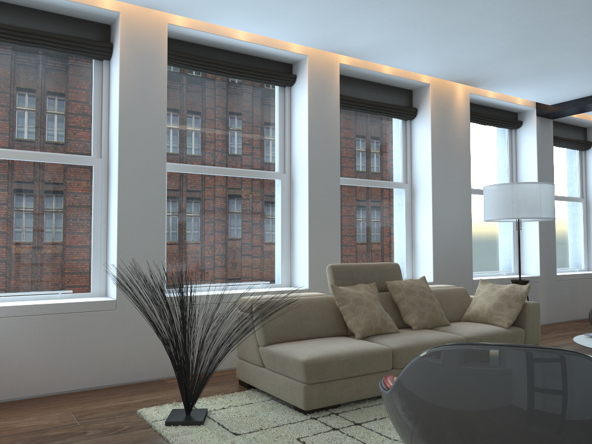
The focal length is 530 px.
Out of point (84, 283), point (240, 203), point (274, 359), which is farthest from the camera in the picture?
point (240, 203)

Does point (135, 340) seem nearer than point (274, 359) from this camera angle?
No

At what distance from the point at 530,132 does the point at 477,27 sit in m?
3.33

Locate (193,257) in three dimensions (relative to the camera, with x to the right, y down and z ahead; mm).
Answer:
(-952, 325, 4890)

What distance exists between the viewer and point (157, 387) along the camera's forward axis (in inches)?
161

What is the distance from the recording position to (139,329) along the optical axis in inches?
168

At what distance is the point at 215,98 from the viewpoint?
16.8ft

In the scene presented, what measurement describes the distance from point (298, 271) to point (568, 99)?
14.4 ft

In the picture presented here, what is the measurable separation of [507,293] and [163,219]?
311 centimetres

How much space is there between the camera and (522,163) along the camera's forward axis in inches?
295

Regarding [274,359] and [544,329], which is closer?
[274,359]

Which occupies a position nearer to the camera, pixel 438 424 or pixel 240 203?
pixel 438 424

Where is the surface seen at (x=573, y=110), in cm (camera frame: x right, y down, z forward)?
(370, -149, 704)

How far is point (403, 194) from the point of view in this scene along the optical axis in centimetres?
638

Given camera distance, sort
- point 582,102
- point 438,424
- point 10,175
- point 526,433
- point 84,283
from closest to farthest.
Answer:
point 526,433
point 438,424
point 10,175
point 84,283
point 582,102

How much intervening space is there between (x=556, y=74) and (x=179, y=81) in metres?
4.10

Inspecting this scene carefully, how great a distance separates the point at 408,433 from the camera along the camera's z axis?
5.44 ft

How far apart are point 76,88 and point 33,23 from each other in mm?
573

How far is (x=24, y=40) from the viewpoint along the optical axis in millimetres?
4105

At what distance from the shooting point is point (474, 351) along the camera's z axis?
1472 millimetres

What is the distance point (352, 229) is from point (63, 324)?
3.17m

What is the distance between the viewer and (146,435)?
3.06 meters

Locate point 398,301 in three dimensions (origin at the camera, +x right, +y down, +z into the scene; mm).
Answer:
(876, 680, 4511)
